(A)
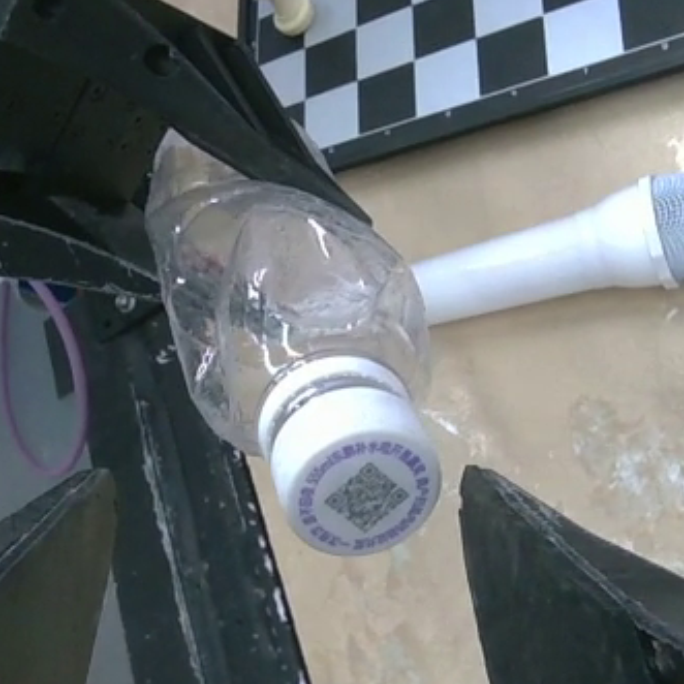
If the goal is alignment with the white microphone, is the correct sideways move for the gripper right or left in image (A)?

right

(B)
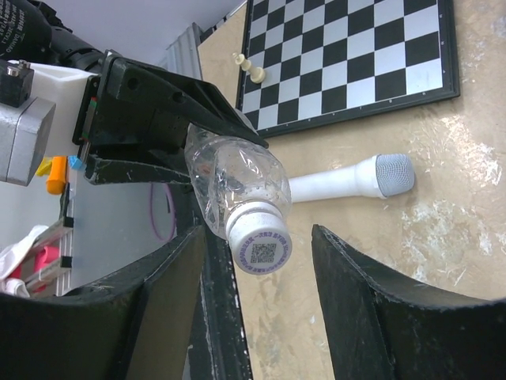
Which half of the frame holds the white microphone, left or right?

right

